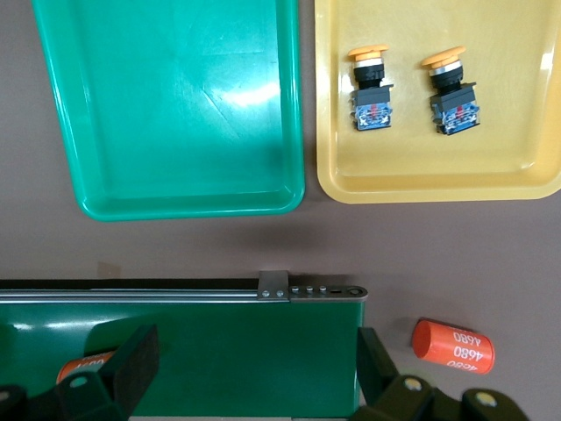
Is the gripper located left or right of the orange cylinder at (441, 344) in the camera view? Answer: left
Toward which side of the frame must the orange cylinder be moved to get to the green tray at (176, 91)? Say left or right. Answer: left
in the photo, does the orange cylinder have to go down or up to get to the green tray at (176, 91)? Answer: up
